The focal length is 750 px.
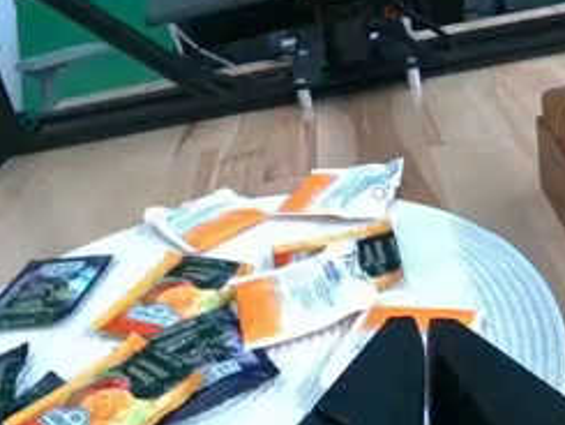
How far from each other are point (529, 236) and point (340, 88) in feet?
1.15

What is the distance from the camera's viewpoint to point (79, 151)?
2.443 ft

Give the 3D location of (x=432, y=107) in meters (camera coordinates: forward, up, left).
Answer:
(0.647, 0.092, -0.132)

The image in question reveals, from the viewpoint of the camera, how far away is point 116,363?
15.05 inches

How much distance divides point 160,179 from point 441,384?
1.839ft

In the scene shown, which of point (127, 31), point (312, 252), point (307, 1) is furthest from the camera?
point (127, 31)

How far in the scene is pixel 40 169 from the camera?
718 millimetres

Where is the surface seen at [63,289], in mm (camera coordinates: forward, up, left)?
(483, -49, 135)

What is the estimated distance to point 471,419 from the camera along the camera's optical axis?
3.00 inches

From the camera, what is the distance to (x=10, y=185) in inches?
27.39

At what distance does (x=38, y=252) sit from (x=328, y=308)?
0.25m

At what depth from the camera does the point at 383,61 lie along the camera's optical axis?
28.20 inches

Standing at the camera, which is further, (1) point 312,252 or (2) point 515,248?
(1) point 312,252

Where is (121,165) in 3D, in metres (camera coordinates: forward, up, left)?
(0.684, 0.042, 0.141)

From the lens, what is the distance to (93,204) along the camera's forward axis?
61.1cm

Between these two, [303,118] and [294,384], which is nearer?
[294,384]

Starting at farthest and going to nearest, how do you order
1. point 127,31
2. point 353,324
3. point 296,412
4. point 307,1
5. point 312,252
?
point 127,31 > point 307,1 > point 312,252 > point 353,324 > point 296,412

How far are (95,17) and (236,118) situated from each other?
16.8cm

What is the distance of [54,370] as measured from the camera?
1.333 ft

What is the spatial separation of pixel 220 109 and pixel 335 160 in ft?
0.69

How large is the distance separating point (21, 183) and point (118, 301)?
28.9 centimetres

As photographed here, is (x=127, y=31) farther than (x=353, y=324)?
Yes

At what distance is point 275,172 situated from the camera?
0.59 metres
